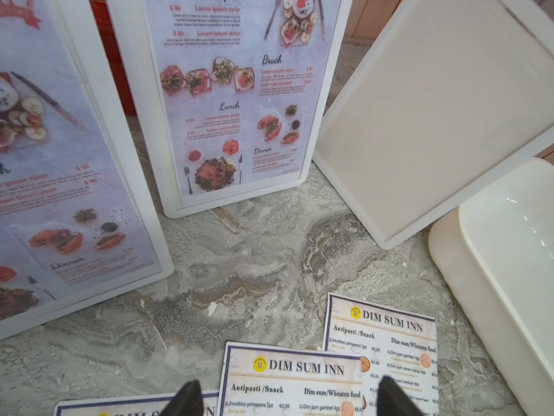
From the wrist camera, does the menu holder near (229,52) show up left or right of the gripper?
Left
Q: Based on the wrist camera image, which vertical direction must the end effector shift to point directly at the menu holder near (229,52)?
Up
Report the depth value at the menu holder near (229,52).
19.3 cm
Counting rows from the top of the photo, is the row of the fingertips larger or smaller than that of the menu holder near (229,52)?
Larger
